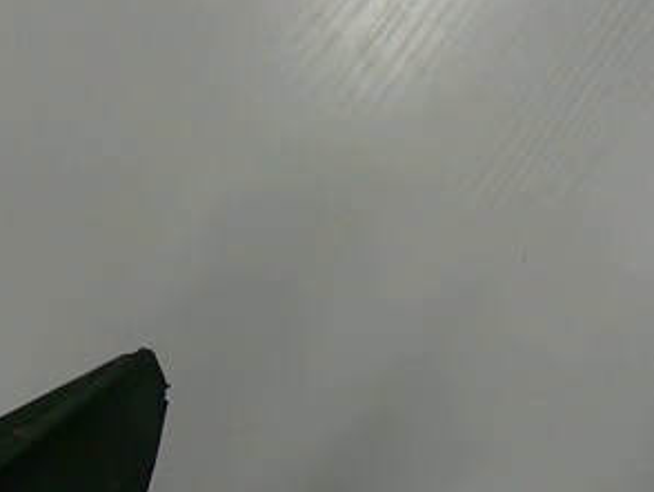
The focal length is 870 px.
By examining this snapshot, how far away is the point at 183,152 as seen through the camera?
0.350 meters

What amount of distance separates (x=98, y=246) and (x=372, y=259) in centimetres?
10.7

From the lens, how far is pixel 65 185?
35.2 centimetres

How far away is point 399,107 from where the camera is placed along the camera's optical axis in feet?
1.140

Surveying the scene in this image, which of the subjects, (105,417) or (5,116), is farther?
(5,116)

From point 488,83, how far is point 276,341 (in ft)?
0.442

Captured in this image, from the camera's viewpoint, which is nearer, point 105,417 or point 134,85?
point 105,417

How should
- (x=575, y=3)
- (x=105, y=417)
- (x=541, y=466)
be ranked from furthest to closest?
(x=541, y=466) → (x=575, y=3) → (x=105, y=417)

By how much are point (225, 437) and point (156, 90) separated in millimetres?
141

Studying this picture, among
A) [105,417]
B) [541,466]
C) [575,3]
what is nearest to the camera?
[105,417]

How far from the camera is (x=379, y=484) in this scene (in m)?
0.368

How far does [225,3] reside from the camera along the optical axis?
1.124ft

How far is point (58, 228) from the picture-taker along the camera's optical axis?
0.354 meters

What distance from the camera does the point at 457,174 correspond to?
1.151ft

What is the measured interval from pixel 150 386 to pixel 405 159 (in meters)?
0.216

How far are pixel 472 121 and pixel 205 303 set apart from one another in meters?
0.129

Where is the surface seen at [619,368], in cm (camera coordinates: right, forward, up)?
(12.6, 36.1, -5.3)

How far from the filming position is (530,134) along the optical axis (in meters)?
0.348

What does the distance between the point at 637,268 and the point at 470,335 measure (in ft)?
0.251

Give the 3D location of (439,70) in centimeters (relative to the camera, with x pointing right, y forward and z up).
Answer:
(4.5, 34.5, 7.0)

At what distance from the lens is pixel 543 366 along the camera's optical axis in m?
0.361

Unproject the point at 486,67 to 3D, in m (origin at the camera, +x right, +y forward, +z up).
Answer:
(0.064, 0.345, 0.071)
